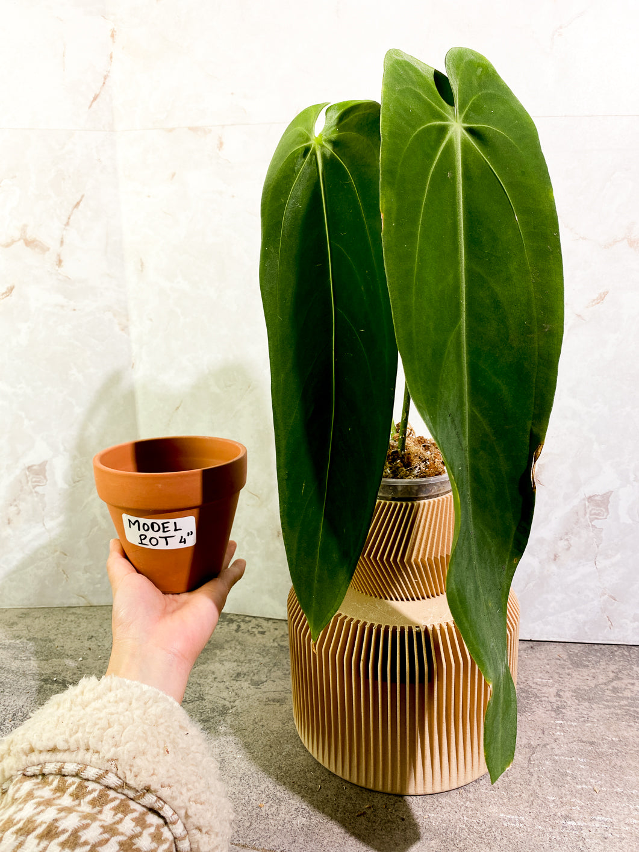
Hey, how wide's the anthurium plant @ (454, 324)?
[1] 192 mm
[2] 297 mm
[1] 192 mm
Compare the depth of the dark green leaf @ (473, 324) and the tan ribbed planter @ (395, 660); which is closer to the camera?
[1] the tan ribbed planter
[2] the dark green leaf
[2] the dark green leaf
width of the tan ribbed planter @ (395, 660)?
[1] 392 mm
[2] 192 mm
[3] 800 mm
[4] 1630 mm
[2] 192 mm
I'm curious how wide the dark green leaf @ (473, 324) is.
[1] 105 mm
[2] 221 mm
[1] 105 mm
